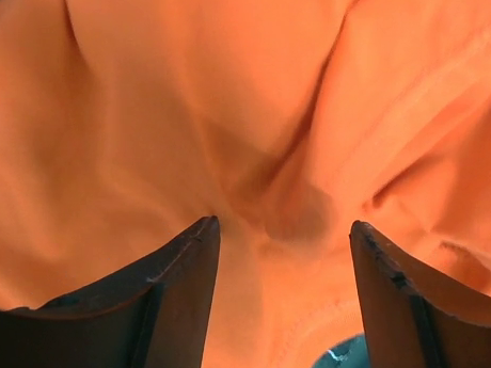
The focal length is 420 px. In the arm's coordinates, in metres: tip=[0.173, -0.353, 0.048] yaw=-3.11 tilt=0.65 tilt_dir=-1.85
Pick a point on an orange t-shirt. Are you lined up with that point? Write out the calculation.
Orange t-shirt: pixel (300, 79)
Spot straight below the gripper: (276, 217)
Gap right in the image ≈ 0.009 m
Gap up in the image ≈ 0.054 m
Image right, in the arm's axes = (cos(yaw), sin(yaw)) = (cos(-3.11), sin(-3.11)) = (-1.000, -0.032)
Image up, in the arm's axes = (-sin(yaw), cos(yaw)) = (0.032, -1.000)
Move = gap right * image right + gap up * image up = 0.009 * (-1.000, -0.032) + 0.054 * (0.032, -1.000) = (-0.007, -0.054) m
Target = tip + move = (0.173, -0.353) + (-0.007, -0.054) = (0.166, -0.407) m
Distance to move = sqrt((-0.007)^2 + (-0.054)^2) = 0.054 m
Lined up (within 0.02 m)? 0.054 >= 0.02, so no
